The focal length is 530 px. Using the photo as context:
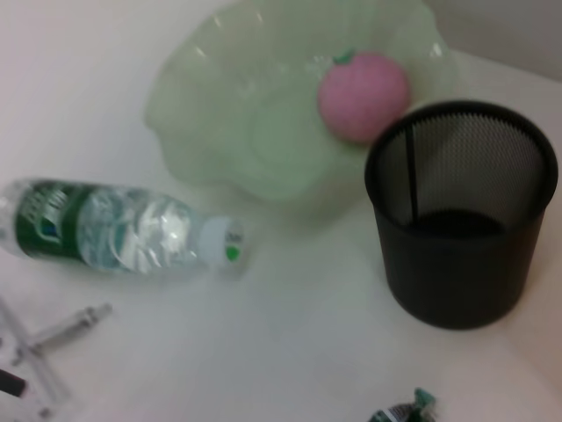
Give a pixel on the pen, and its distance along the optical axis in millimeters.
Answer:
(66, 326), 366 millimeters

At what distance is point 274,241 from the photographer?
372 millimetres

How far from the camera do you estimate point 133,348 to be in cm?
35.1

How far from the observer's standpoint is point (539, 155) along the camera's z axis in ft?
0.792

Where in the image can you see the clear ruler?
[31,374]

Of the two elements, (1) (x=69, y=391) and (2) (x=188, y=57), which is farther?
(2) (x=188, y=57)

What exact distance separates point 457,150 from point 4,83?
1.611 ft

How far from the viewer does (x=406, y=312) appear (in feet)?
1.049

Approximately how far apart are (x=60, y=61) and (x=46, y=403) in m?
0.367

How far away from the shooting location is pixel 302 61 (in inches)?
17.90

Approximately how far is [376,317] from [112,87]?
0.349 metres

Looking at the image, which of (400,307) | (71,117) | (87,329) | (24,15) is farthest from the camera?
(24,15)

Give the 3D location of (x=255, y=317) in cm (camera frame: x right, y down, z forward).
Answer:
(-2.0, 6.8, 34.2)

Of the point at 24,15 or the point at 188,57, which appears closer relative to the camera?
the point at 188,57

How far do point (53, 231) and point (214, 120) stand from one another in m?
0.148

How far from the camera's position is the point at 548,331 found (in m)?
0.295

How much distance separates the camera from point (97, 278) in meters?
0.391

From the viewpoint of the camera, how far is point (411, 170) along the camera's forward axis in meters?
0.298

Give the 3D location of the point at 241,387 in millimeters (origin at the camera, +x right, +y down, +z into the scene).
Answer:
(-27, 104, 319)
